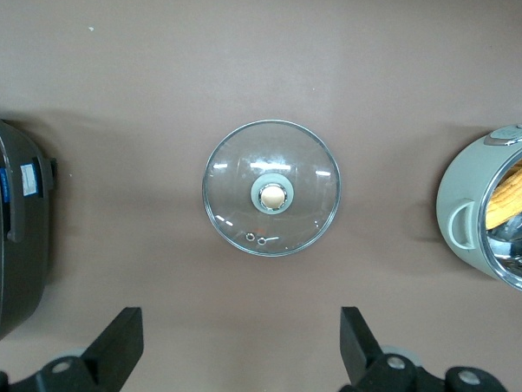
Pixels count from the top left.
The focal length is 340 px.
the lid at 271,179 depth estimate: 0.56 m
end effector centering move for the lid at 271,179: right: 0.02 m and up: 0.04 m
